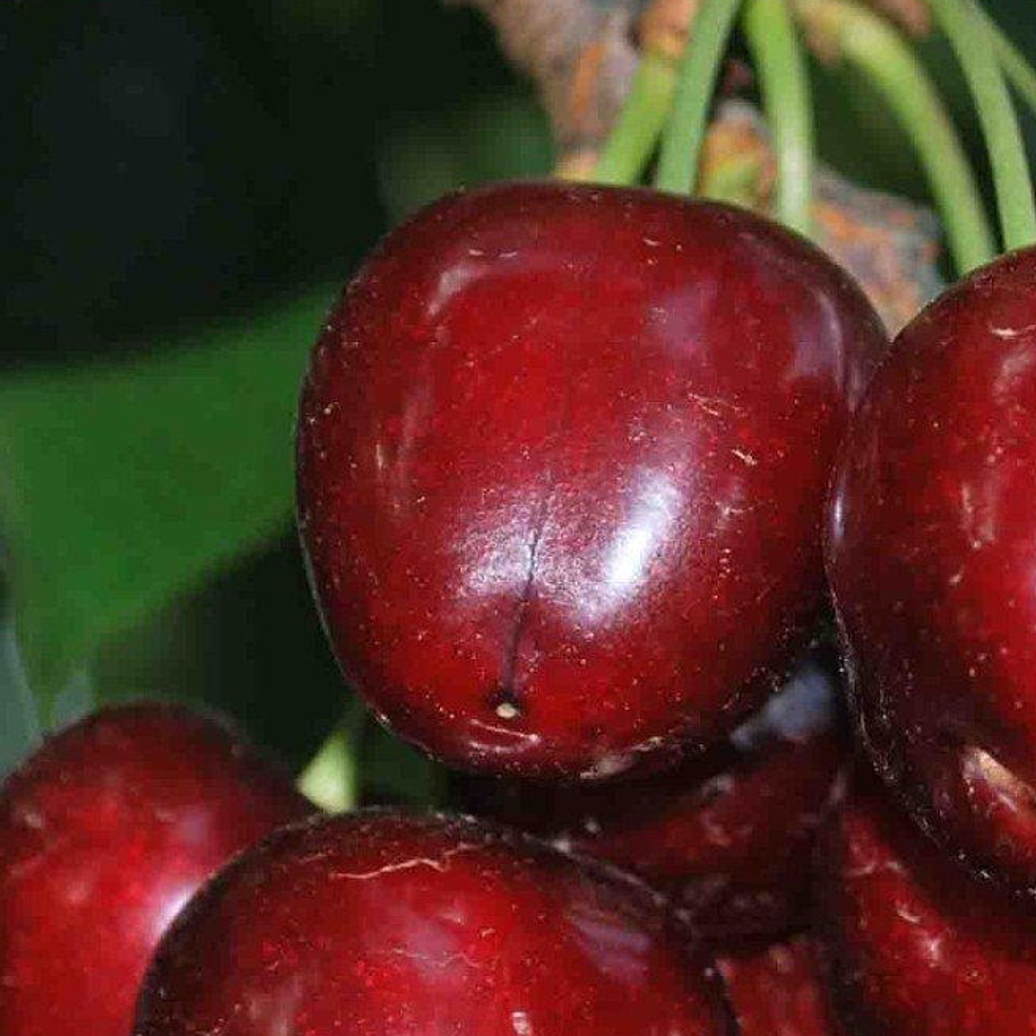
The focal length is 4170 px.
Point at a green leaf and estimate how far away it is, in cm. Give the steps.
Location: (137, 477)
Endpoints: (11, 606), (322, 295)
Apparent span = √((322 − 11)² + (606 − 295)²) = 440 px
Actual span ≈ 2.1 cm
Depth = focal length × actual span ÷ apparent span = 4170 × 2.1 ÷ 440 = 19.9 cm
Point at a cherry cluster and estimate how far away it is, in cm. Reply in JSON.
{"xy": [704, 819], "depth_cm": 15.9}
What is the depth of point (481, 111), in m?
0.249
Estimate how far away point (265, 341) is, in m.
0.210
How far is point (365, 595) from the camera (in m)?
0.148
